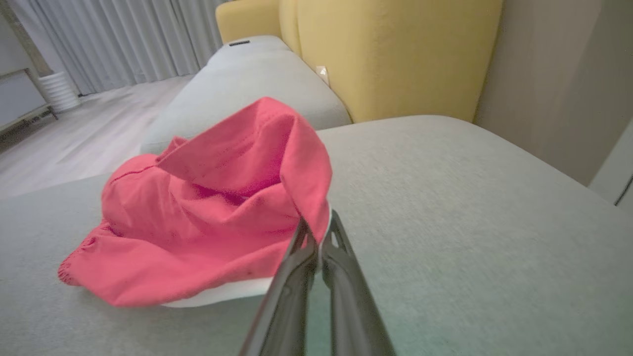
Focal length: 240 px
<question>How far is the point at column 515, row 194 from the point at column 112, row 225 (cm)?</question>
<answer>38.9</answer>
<question>Estimate the camera's range to the point at column 515, row 194. Give it in cm.</question>
<answer>25.5</answer>
<question>How far away does the point at column 496, row 74 sit from the point where this was shot (cm)?</question>
<answer>56.0</answer>
<question>Depth of the point at column 541, row 107 from the viewer (cm)?</question>
<answer>48.0</answer>
<question>What is the distance between the point at column 496, row 74 and the point at column 541, row 107, measured point to point (cm)?</question>
<answer>13.7</answer>
<question>Out of the point at column 568, row 27 and the point at column 112, row 225, which one is the farther away?</question>
<answer>point at column 568, row 27</answer>
<question>Tell me the distance from the viewpoint to the point at column 138, row 291. Give it in cm.</question>
<answer>15.5</answer>
